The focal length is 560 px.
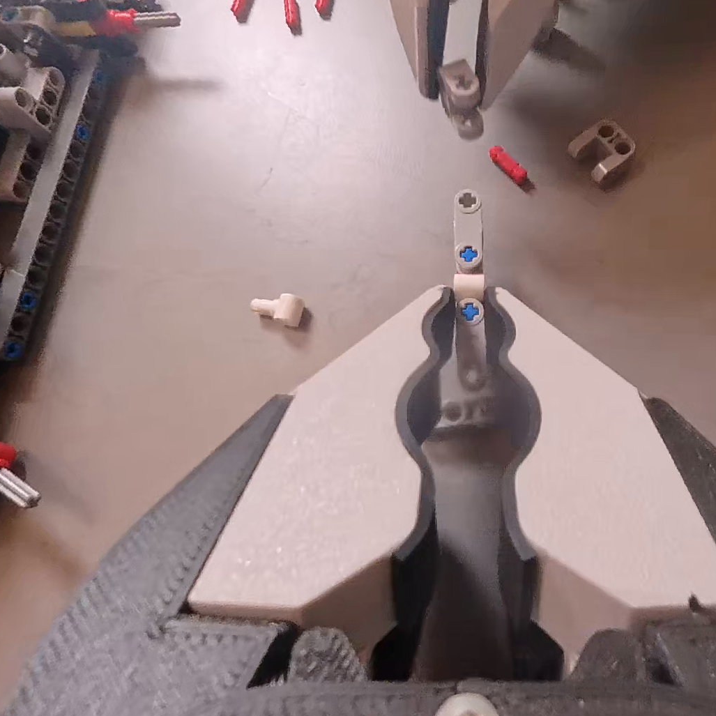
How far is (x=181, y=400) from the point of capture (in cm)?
18.5

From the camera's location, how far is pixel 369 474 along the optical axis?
0.272ft

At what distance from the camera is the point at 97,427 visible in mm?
190

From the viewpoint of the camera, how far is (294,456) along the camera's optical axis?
8.8 centimetres

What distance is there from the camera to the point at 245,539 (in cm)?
7.7

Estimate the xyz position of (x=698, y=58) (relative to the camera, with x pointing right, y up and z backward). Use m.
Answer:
(0.115, 0.101, -0.168)

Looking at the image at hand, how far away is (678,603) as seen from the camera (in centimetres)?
5.9

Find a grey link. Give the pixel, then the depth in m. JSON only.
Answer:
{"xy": [469, 249], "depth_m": 0.147}

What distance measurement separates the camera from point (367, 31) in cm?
21.0

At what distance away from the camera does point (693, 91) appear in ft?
0.542
